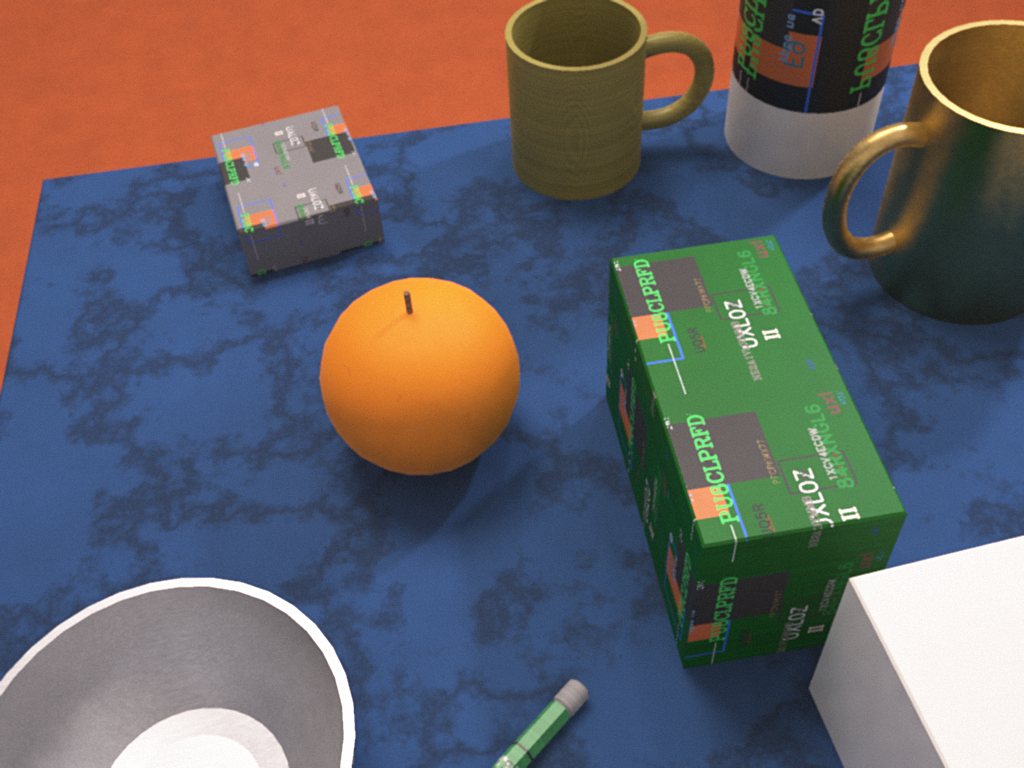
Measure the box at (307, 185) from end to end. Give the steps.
True size ≈ 6.7 cm
Edge pixels: (230, 206), (364, 170)
Apparent size = sqrt((364 - 230)^2 + (206 - 170)^2) = 139 px
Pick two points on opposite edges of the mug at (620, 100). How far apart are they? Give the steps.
True size ≈ 10.1 cm
Edge pixels: (509, 100), (703, 100)
Apparent size = 703 - 509 = 194 px
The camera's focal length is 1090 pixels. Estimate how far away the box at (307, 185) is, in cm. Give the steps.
Depth = focal length * true size / apparent size = 1090 * 6.7 / 139 = 52.5 cm
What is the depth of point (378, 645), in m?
0.398
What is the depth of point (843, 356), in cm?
47.8
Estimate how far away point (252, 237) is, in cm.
51.1
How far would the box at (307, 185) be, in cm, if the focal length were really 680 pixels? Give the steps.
Depth = focal length * true size / apparent size = 680 * 6.7 / 139 = 32.8 cm
